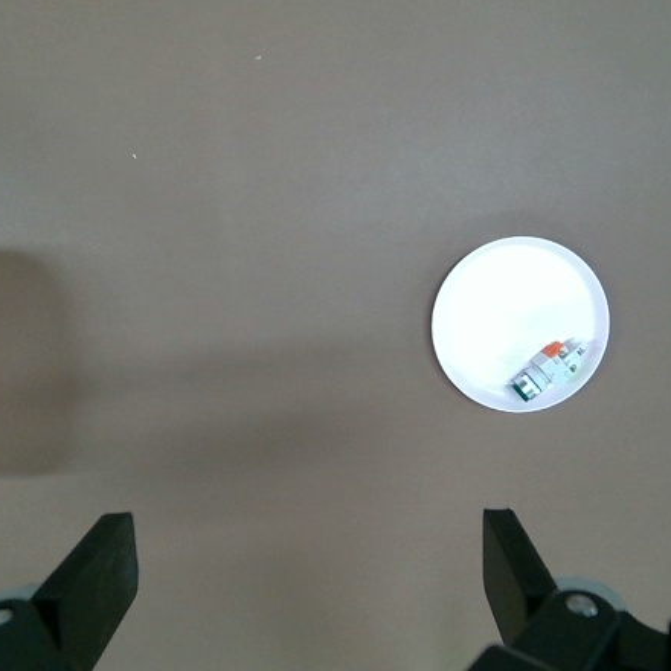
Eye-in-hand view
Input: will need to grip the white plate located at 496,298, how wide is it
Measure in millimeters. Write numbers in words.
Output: One hundred eighty-eight millimetres.
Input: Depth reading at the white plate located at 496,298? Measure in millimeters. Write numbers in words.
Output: Six hundred twenty-five millimetres.
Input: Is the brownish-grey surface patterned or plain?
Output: plain, with tiny white specks
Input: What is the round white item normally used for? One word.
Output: eating
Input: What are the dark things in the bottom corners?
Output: black gripper fingers
